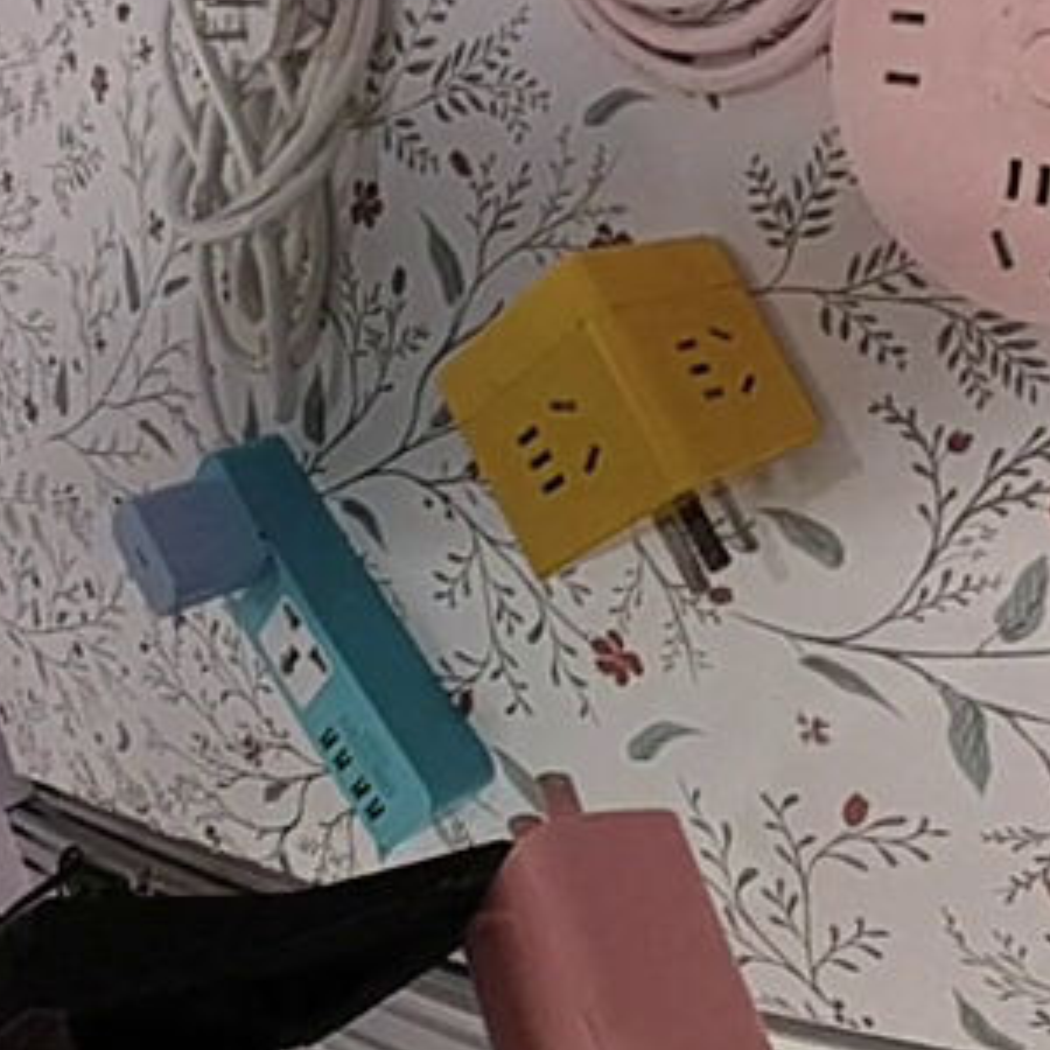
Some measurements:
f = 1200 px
- From the camera's view, which side of the yellow cube located at x=635, y=386 should I push, right or left, to slide it toward the teal power strip?
- Right.
- Turning the picture a quarter turn clockwise, is the yellow cube located at x=635, y=386 then below or above the teal power strip?
- Below.
- Assuming the yellow cube located at x=635, y=386 and the teal power strip were identical in real size, which would cover more pixels, the yellow cube located at x=635, y=386 or the teal power strip?
- The yellow cube.
- Is `depth(the teal power strip) - depth(the pink plug block located at x=617, y=1009)` negative or positive?
- Positive.
- If the screen darkens row by row starting at the top, which of the pink plug block located at x=617, y=1009 or the teal power strip goes dark first?
- The teal power strip.
- Using screen coordinates where y increases downward, is the dy needed to move a cursor from the pink plug block located at x=617, y=1009 to the yellow cube located at x=635, y=386 positive or negative?
- Negative.
